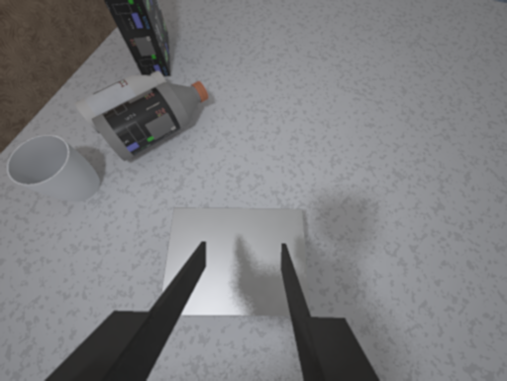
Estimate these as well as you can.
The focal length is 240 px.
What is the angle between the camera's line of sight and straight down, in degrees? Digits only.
23

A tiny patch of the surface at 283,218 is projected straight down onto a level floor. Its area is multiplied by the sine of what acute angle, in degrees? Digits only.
90

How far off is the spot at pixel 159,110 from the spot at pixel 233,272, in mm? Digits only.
237

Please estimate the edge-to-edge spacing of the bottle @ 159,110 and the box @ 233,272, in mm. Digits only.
119

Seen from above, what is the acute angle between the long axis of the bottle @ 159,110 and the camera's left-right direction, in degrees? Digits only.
38

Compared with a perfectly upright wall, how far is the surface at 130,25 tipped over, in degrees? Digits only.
0

